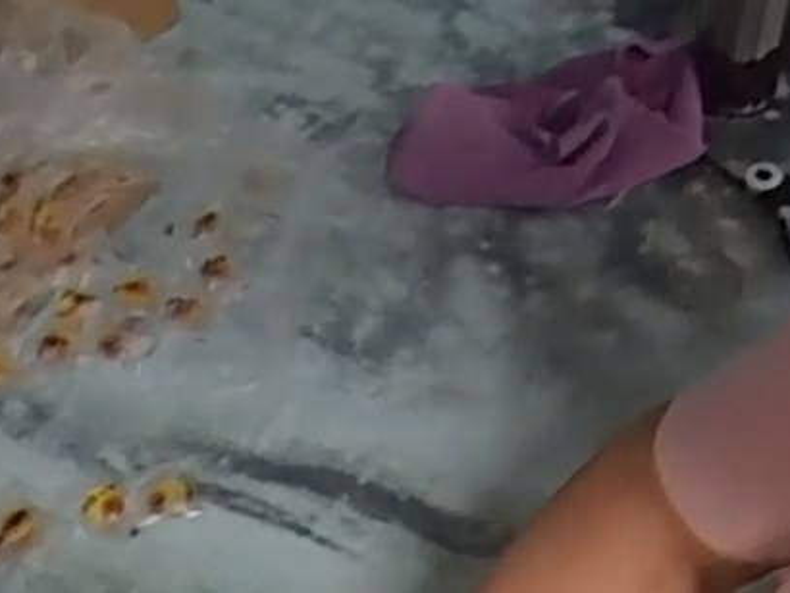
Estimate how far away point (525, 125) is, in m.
0.745
